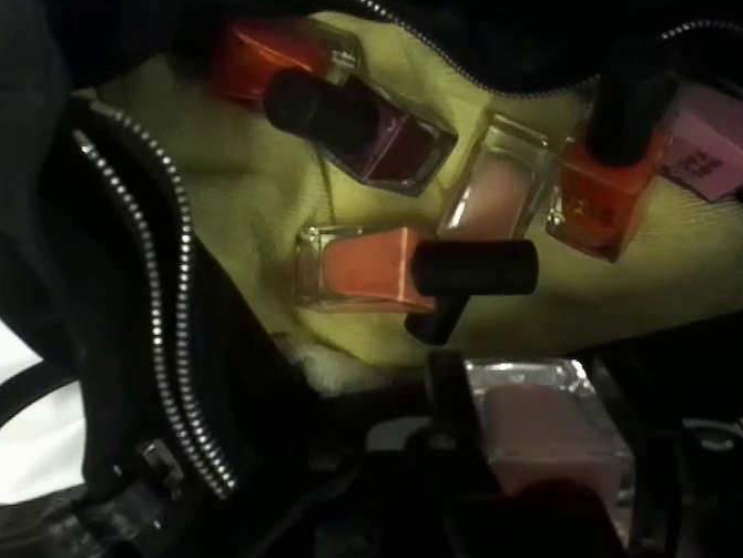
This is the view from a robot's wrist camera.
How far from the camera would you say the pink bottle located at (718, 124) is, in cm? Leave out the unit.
24.9
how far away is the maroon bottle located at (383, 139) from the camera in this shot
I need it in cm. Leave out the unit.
24.3
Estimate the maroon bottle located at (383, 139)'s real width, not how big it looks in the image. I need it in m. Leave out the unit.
0.026
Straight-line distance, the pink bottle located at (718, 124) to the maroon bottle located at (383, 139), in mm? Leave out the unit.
103
